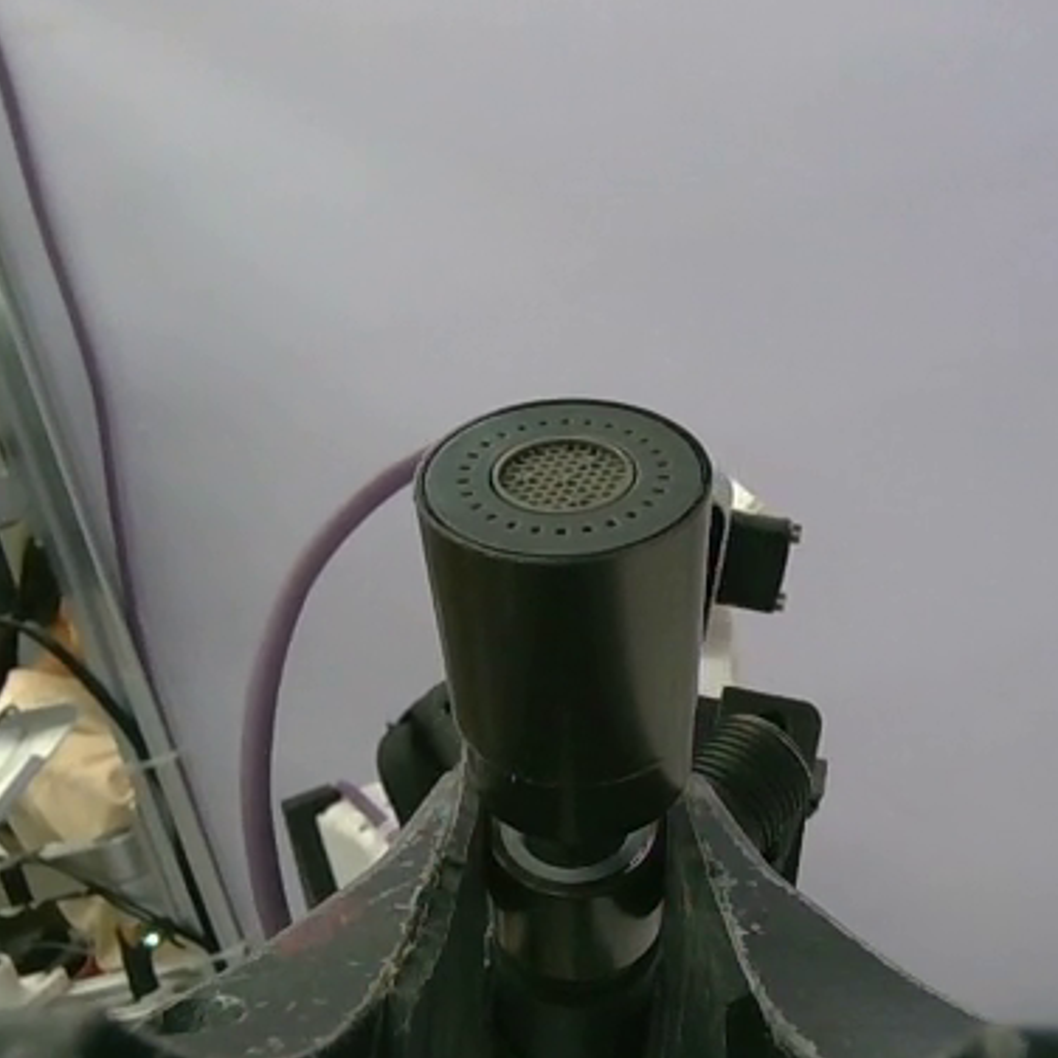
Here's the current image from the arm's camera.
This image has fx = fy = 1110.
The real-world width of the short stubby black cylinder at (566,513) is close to 1.1 inches.
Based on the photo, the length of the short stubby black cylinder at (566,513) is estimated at 2.1 inches.
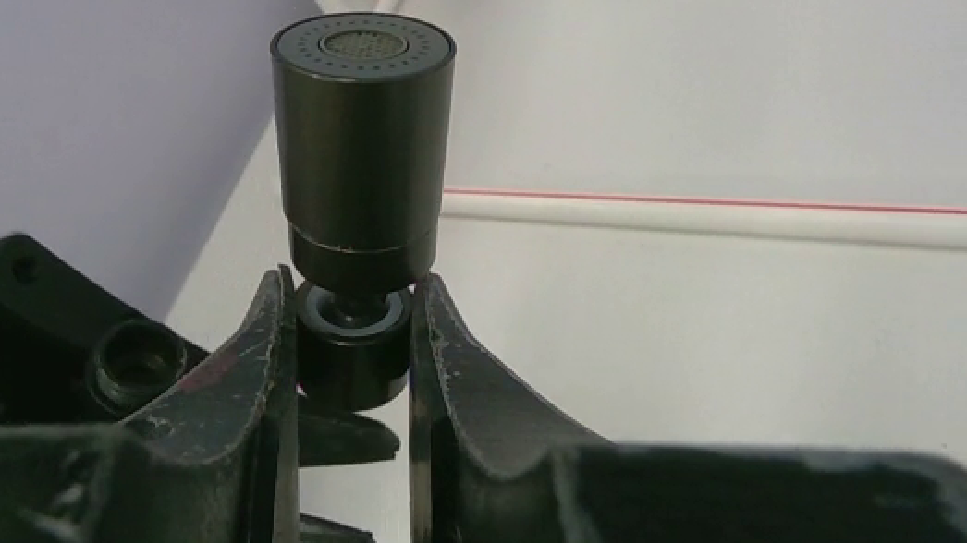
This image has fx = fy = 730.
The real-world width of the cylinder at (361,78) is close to 1.0 inches.
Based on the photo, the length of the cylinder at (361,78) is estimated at 1.8 inches.
